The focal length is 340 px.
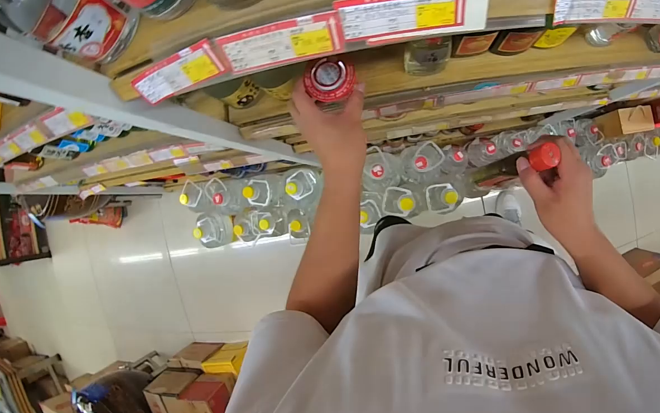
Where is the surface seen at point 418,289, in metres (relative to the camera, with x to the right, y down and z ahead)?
(0.091, 0.090, 0.351)

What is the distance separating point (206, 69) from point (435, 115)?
2.063ft

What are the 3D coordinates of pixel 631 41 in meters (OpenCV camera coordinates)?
(0.549, -0.297, 0.395)

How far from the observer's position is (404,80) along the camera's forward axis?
49.9 cm

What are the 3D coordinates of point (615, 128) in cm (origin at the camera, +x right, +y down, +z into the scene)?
(111.3, -28.0, 98.1)

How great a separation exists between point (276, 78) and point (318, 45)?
210 millimetres

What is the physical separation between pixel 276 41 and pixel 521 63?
0.422 meters

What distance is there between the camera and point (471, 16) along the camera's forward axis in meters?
0.213

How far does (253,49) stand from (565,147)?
0.331 m

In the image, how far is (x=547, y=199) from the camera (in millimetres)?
321

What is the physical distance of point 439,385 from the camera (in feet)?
0.730

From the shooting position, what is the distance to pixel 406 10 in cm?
20.9

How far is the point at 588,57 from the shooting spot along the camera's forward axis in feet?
1.402

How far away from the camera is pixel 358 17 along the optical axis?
0.712ft

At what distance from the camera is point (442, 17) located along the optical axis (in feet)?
0.702

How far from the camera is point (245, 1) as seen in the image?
222 mm
